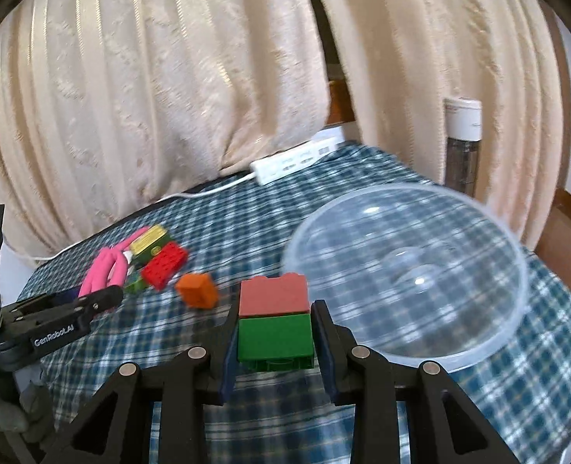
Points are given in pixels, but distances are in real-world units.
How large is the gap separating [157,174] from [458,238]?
0.579m

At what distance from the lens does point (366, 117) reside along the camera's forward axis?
499 mm

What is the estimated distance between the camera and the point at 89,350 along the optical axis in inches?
7.60

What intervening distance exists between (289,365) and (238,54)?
0.547 metres

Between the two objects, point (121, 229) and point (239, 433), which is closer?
point (239, 433)

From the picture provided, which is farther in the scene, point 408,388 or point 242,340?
point 242,340

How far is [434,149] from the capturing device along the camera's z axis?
1.421ft

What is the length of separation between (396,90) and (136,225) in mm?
668

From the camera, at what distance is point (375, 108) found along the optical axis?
19.60 inches

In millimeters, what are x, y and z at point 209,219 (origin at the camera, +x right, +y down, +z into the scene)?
(-129, -21, 389)

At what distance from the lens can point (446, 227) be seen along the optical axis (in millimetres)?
229

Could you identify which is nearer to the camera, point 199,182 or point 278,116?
point 278,116

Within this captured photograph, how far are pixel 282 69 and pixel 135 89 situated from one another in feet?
1.092

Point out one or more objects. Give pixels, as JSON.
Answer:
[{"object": "clear bowl", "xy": [403, 275]}]

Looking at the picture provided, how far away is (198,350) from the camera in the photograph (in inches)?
2.88

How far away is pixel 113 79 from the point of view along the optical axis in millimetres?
353

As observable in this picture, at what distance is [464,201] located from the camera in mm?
210

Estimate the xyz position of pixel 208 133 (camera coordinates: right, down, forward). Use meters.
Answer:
(-0.153, -0.199, 0.432)
